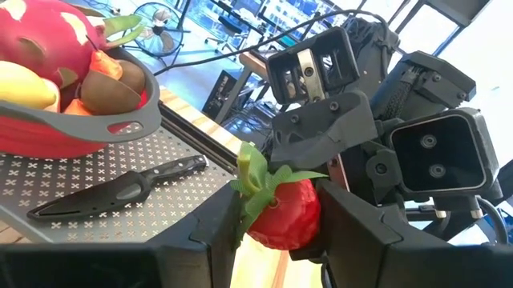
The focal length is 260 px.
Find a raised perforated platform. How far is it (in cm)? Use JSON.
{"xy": [88, 173], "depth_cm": 26.4}
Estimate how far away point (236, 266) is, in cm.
43.2
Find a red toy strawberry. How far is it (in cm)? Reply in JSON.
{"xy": [285, 215], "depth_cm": 9.1}
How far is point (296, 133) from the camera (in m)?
0.160
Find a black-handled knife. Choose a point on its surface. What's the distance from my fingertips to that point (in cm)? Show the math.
Where the fingertips would meet: at (282, 191), depth ≈ 11.0 cm
Black-handled knife: at (120, 188), depth ≈ 25.3 cm
Ahead = object depth - fingertip depth = 25.3 - 11.0 = 14.3 cm
Right of the fingertips ≈ -14.5 cm
Down from the fingertips ≈ 2.2 cm
Total distance = √(ahead² + right² + down²) = √(14.3² + (-14.5)² + 2.2²) = 20.5 cm
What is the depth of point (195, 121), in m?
0.733
